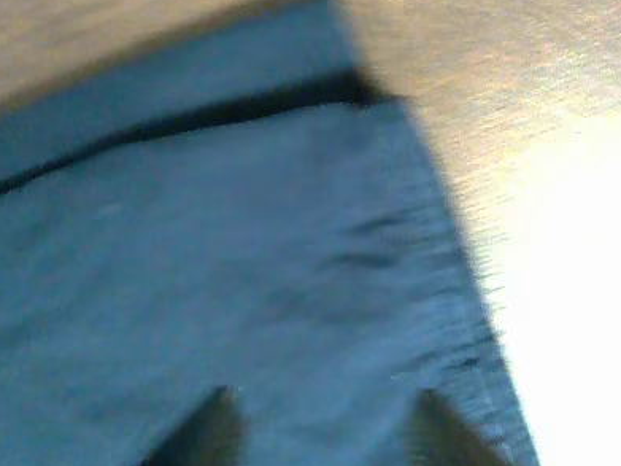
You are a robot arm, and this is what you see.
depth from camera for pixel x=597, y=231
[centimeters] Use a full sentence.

In this image, the depth of pixel x=597, y=231 is roughly 19.4 cm.

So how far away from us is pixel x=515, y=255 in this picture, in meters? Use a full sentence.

Relative to the camera, pixel x=515, y=255 sits at a depth of 0.200 m.

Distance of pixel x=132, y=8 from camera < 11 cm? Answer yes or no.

No

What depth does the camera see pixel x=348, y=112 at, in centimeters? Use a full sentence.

Pixel x=348, y=112 has a depth from the camera of 19.2 cm.

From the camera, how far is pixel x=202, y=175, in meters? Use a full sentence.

The estimated depth of pixel x=202, y=175 from the camera is 0.204 m.

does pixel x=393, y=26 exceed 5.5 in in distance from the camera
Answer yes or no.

Yes

